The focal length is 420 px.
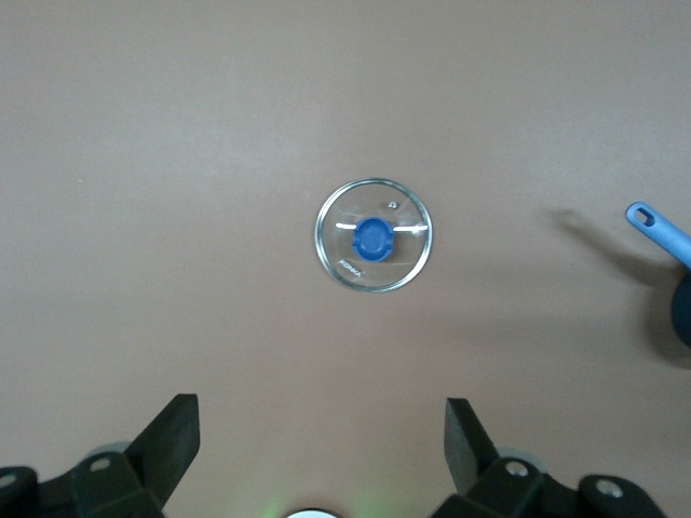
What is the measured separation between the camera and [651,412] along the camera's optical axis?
652 mm

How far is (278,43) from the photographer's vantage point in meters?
0.602

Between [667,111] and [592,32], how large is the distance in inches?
6.14

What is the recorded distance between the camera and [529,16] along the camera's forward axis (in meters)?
0.583

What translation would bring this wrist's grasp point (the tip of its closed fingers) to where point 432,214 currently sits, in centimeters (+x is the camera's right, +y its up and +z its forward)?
(13.5, 13.6, 46.2)

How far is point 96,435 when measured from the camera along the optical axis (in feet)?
2.307

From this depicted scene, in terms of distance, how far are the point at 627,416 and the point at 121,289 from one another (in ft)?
2.717

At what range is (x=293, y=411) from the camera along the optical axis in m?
0.680

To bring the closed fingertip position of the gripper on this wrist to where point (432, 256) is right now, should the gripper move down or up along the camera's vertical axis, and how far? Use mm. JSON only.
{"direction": "up", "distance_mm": 73}

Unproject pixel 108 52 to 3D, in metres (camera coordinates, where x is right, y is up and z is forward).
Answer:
(-0.357, 0.314, 0.615)

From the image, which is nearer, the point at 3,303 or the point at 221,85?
the point at 221,85

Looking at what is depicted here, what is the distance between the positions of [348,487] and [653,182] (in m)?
0.670

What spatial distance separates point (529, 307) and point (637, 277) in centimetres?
16.5

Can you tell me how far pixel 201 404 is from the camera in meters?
0.686

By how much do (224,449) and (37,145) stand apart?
1.858ft

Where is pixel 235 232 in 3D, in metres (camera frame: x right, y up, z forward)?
(-0.174, 0.048, 0.643)

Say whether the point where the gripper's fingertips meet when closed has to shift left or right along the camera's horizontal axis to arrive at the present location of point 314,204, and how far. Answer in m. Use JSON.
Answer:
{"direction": "left", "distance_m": 0.041}

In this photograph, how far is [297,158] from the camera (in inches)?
24.52

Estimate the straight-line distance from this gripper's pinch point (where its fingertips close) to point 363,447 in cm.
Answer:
57.2

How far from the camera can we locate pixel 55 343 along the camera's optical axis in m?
0.683

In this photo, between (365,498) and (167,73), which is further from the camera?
(365,498)

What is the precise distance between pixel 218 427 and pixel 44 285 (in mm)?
364

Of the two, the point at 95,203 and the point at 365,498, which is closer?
the point at 95,203

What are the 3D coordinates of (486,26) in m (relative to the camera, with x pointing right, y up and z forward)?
(0.194, 0.336, 0.587)

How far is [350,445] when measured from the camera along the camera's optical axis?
684 millimetres
